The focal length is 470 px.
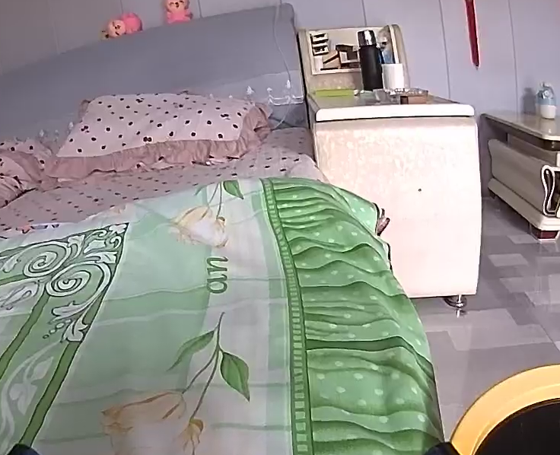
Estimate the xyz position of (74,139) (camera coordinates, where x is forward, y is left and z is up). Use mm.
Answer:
(1696, 791, 371)

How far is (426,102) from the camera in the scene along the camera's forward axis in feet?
4.215

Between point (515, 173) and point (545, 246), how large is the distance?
435mm

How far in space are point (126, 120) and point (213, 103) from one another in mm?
343

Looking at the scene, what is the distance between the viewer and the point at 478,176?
48.81 inches

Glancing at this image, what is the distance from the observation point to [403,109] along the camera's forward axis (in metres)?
1.243

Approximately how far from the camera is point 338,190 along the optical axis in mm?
669

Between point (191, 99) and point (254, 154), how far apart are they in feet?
1.614

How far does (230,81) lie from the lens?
6.433ft

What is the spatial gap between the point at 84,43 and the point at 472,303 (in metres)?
2.241

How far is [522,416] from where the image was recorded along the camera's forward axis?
299mm

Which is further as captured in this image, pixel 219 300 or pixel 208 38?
pixel 208 38

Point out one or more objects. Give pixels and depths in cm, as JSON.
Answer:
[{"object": "white nightstand", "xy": [392, 178], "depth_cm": 125.9}]

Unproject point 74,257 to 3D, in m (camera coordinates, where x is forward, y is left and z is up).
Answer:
(0.610, 0.287, -0.035)

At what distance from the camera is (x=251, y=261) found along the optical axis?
52.7 cm

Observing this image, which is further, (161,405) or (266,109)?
(266,109)

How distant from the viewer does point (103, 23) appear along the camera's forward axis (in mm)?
2220

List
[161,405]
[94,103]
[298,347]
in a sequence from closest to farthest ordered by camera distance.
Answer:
[161,405], [298,347], [94,103]
